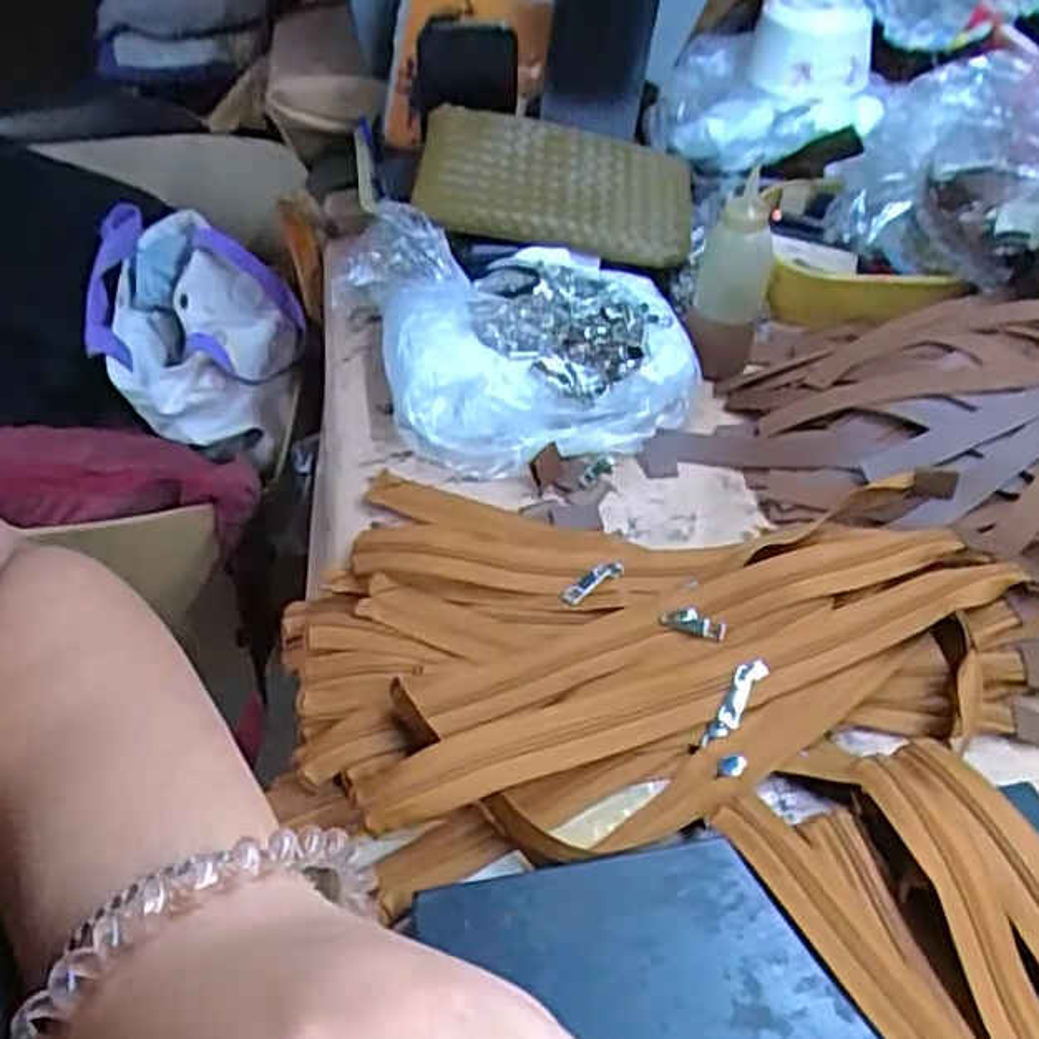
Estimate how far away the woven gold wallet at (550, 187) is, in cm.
70.5
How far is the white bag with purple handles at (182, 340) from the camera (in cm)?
84.8
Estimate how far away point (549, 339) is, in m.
0.603
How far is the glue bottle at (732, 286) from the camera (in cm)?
64.8
